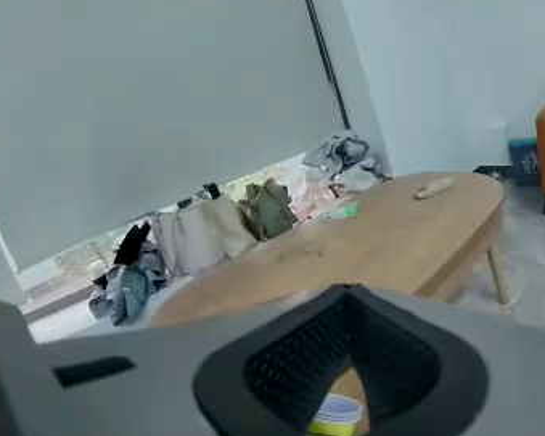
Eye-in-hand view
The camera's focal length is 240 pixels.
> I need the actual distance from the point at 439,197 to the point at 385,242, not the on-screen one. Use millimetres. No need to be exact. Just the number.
240
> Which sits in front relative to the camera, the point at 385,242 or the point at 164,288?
point at 385,242
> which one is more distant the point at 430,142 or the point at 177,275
point at 430,142
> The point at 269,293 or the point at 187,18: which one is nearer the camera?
point at 269,293
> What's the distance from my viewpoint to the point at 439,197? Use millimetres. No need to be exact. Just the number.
554
